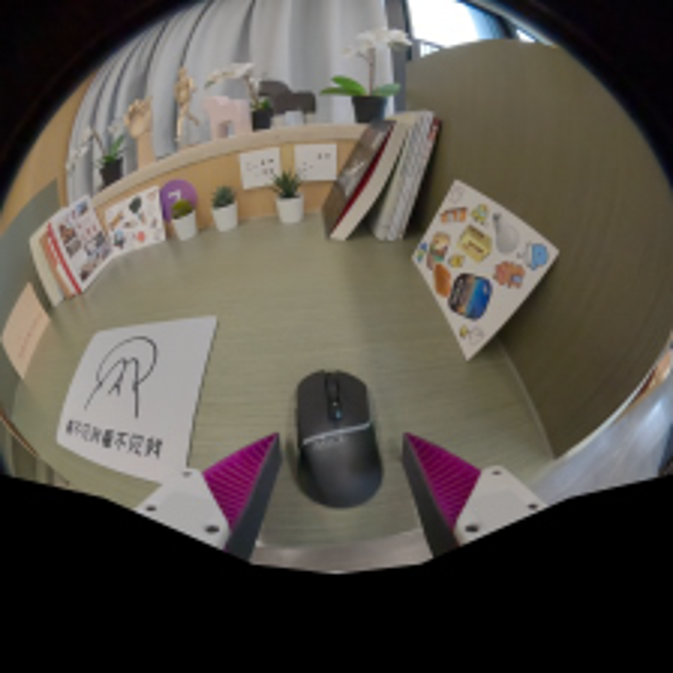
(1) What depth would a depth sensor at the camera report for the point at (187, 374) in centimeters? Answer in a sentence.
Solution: From the lens, the point at (187, 374) is about 24.0 cm away.
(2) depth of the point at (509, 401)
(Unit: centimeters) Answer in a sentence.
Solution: The camera sees the point at (509, 401) at a depth of 21.3 cm.
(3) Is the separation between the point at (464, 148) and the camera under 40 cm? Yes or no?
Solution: yes
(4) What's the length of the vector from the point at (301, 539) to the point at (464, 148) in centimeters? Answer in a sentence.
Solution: The direct distance between the point at (301, 539) and the point at (464, 148) works out to 45.4 cm.
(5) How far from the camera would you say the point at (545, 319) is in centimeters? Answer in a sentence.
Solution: The point at (545, 319) has a depth from the camera of 18.8 cm.
